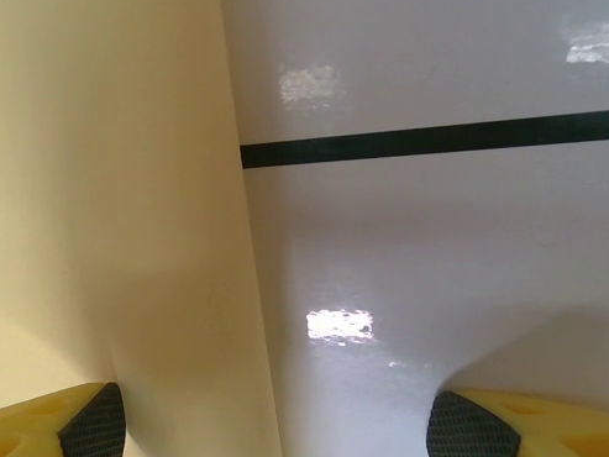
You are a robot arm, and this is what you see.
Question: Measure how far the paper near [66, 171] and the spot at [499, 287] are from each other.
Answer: 0.075 m

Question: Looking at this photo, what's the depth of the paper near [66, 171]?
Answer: 0.083 m

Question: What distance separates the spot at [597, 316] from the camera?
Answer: 0.076 m

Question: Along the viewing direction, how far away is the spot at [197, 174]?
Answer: 0.077 m

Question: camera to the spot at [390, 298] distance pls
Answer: 0.083 m

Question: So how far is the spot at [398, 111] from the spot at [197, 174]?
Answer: 0.032 m

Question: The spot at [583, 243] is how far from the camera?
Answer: 0.072 m

